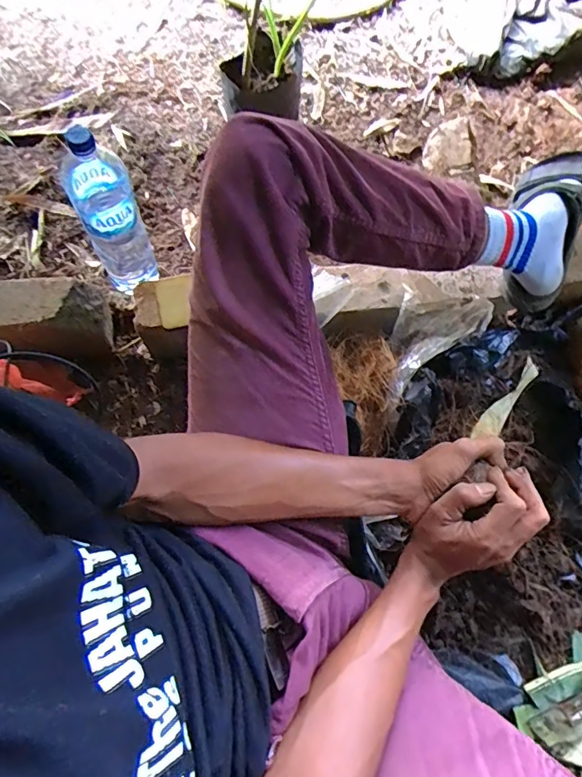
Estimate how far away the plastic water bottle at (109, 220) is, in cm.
75.6
